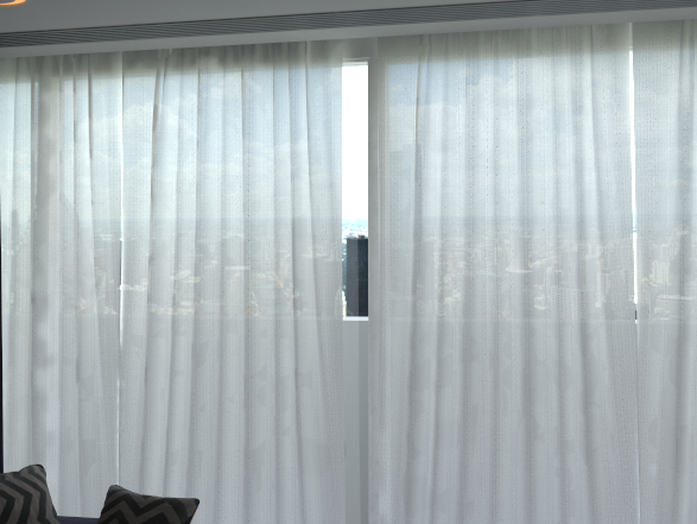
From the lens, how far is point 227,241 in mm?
4913

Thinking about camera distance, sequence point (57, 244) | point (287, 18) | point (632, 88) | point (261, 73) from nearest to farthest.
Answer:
1. point (287, 18)
2. point (632, 88)
3. point (261, 73)
4. point (57, 244)

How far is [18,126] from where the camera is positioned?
5.26m

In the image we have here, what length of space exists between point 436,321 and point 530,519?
0.91 meters

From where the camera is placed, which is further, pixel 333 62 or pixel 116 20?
pixel 333 62

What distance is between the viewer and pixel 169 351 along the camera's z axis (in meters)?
5.05

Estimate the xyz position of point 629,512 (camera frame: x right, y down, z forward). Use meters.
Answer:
(1.16, 1.03, 4.30)

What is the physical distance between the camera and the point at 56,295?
525cm

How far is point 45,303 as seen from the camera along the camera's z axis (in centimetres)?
522

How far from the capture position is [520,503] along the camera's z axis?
4452 mm

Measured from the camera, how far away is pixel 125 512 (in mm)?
4273

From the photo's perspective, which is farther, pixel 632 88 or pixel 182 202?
pixel 182 202

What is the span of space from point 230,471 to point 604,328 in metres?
1.85

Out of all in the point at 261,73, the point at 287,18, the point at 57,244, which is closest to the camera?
the point at 287,18

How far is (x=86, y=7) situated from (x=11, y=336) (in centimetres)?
189

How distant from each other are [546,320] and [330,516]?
4.32 feet

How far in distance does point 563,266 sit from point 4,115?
112 inches

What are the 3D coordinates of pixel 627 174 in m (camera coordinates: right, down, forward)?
(1.16, -0.36, 4.28)

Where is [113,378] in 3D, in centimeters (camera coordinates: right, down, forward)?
(-110, 54, 511)

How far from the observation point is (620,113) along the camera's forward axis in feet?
14.0

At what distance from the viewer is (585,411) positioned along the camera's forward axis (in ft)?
14.1

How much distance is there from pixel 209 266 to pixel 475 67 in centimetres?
155

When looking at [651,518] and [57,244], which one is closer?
[651,518]
